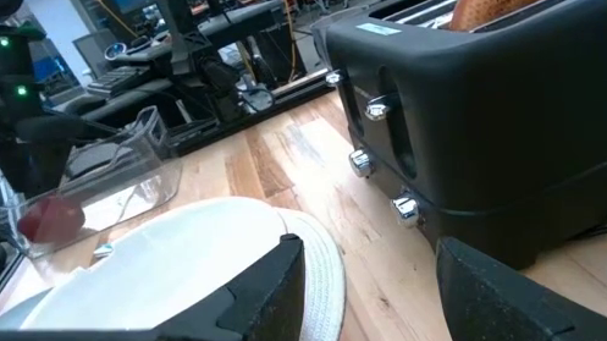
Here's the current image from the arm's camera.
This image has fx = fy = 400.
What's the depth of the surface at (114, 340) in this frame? 3.7 cm
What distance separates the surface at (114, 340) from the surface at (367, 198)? 39.7 cm
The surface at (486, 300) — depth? 7.3 cm
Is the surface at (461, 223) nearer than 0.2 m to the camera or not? no
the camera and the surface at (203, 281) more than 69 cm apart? no
